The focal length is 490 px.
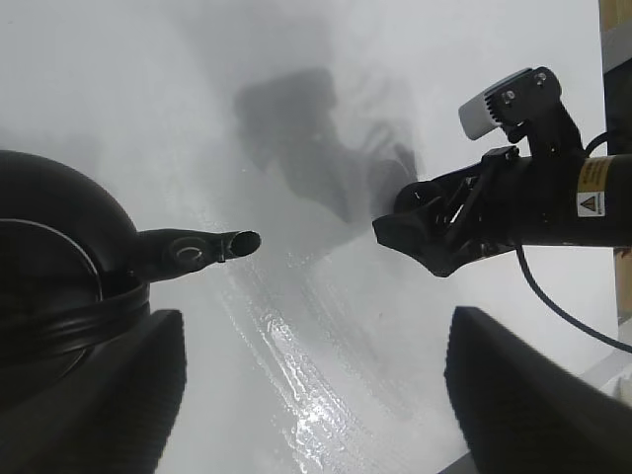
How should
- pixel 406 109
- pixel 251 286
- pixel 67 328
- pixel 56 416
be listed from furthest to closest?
pixel 406 109, pixel 251 286, pixel 67 328, pixel 56 416

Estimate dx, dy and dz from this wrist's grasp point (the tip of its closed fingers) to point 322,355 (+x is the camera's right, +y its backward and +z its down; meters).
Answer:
(0.007, -0.279, 0.083)

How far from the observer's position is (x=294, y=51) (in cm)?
38.3

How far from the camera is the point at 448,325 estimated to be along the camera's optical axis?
487 millimetres

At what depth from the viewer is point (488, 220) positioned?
0.323 m

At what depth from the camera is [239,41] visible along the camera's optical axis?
14.01 inches

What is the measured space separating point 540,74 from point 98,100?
0.267 m

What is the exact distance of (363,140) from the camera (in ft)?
1.388

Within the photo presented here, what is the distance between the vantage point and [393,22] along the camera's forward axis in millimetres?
441

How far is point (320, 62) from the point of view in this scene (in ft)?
1.301

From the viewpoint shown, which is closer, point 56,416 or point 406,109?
point 56,416

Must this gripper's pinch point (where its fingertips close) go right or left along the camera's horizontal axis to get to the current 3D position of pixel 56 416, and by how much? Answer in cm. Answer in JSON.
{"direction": "left", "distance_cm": 3.8}

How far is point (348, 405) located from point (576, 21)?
540 mm

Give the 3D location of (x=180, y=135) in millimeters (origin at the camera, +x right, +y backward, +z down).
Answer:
(-91, -332, -54)

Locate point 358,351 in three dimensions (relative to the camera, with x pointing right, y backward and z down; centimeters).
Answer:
(3.9, -42.1, 11.7)

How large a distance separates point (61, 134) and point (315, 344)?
0.239 metres

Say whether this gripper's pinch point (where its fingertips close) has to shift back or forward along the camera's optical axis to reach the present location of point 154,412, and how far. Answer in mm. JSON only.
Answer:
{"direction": "back", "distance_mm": 20}

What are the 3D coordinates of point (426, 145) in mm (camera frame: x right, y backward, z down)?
(107, -466, -67)

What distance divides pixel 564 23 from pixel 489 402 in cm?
63.0

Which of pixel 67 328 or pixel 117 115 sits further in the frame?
pixel 117 115

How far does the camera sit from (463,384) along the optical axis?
111 mm

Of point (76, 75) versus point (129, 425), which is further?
point (76, 75)

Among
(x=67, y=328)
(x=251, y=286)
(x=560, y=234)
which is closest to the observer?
(x=67, y=328)

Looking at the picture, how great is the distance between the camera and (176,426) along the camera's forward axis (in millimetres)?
333

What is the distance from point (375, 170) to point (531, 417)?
1.174ft

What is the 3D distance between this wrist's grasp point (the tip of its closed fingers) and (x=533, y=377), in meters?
0.052

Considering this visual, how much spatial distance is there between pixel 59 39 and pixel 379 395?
14.43 inches
